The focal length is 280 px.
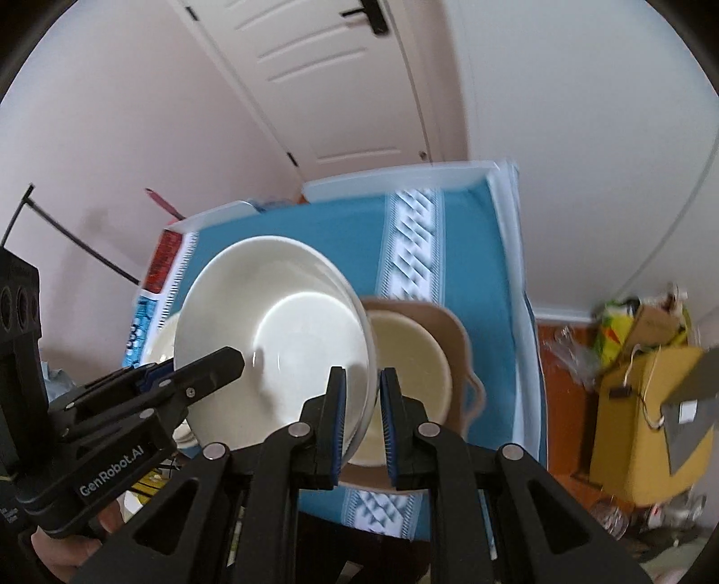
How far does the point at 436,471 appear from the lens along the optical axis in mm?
63

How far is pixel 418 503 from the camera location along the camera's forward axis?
0.632ft

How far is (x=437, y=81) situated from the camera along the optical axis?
0.857 meters

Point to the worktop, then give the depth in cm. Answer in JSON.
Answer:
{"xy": [454, 252], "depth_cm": 28.5}

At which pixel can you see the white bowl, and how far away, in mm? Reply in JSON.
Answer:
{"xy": [279, 315], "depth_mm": 166}

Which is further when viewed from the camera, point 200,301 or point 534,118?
point 534,118

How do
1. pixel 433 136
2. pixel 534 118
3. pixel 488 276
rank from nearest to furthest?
pixel 488 276
pixel 534 118
pixel 433 136

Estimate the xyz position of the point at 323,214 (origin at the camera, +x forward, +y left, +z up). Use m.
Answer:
(0.379, 0.050, 0.128)

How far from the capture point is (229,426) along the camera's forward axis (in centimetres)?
14.0

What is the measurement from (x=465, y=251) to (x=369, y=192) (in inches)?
6.16

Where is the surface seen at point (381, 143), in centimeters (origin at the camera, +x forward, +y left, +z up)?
(124.6, -12.1, 83.0)

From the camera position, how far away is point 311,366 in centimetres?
15.5

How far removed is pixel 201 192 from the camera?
0.976 m

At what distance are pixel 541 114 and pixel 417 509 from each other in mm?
557

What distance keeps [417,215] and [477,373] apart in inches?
7.76

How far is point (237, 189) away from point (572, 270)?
54.64 inches

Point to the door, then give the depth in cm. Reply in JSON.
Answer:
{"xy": [324, 68], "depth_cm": 89.1}

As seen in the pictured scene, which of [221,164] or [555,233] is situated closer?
[555,233]

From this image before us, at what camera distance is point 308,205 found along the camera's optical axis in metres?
0.397

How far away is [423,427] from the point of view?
0.258 feet
